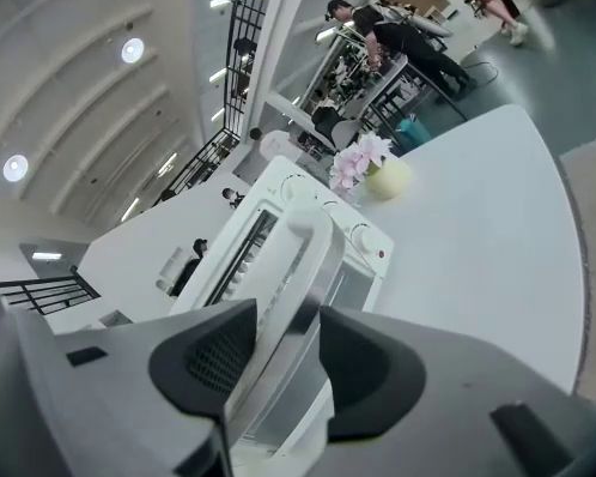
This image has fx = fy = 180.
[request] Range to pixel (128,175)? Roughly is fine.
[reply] 524 cm
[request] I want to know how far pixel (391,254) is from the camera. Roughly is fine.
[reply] 33 cm
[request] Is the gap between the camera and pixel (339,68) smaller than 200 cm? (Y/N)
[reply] N
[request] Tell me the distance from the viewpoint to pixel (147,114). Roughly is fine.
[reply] 417 cm
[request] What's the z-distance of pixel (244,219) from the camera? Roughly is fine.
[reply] 22 cm
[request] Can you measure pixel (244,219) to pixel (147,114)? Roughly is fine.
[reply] 771 cm
